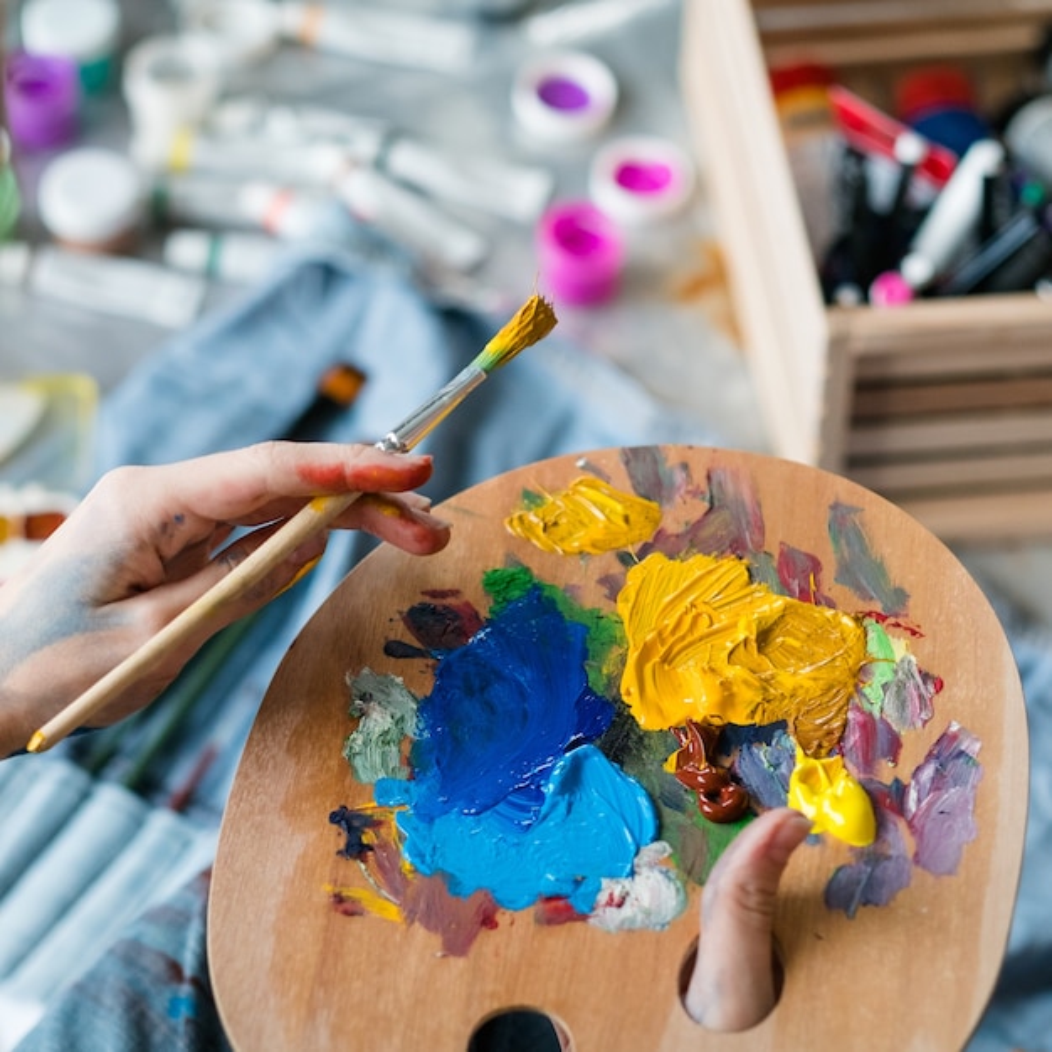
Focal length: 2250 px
Which sits further from the lens, the paintbrush at (x=298, y=526) or the marker pen at (x=952, y=215)?
Answer:
marker pen
For a 4 cm opening, is the marker pen at (x=952, y=215) narrow enough?
Answer:
yep
If you measured the paintbrush at (x=298, y=526) with a tape, what would you get along its longest side, in centimetres? Leave out the unit.
Answer:
20.1
